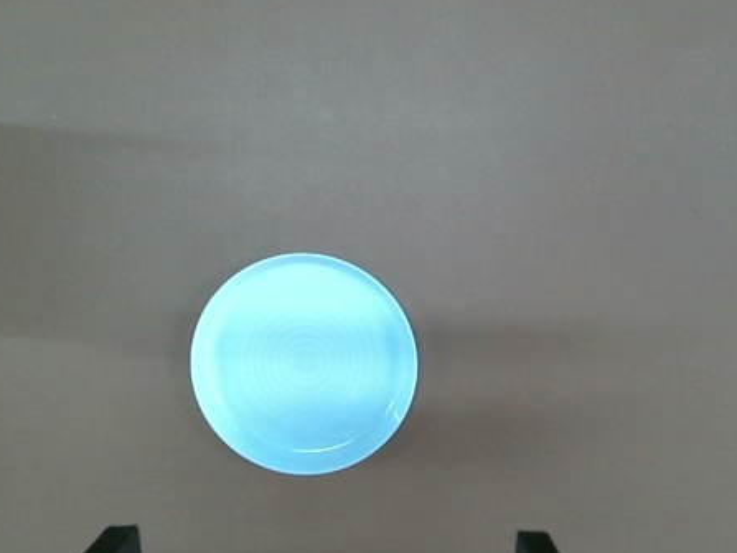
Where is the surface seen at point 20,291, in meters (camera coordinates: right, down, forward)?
(-0.290, 0.013, 0.533)

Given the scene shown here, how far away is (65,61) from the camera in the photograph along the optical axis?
0.517 m

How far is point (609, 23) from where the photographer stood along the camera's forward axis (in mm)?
507

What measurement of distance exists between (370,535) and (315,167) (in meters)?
0.318

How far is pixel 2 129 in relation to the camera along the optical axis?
52.2 centimetres

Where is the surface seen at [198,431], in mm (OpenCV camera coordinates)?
(-146, 133, 541)

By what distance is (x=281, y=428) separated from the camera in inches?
21.20

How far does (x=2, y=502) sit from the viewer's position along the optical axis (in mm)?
549

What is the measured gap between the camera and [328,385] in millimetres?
534

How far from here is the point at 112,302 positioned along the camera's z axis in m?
0.533

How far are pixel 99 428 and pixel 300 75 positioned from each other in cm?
34.0

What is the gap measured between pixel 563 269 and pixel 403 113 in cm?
18.2

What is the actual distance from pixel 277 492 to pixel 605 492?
28.5cm

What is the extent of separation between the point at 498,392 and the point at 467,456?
0.204 feet

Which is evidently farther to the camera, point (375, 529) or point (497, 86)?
point (375, 529)

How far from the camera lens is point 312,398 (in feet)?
1.758

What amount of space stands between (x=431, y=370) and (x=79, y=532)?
0.341 m

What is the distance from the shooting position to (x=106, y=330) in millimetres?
535

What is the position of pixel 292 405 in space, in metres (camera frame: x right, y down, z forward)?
(-0.064, 0.110, 0.537)
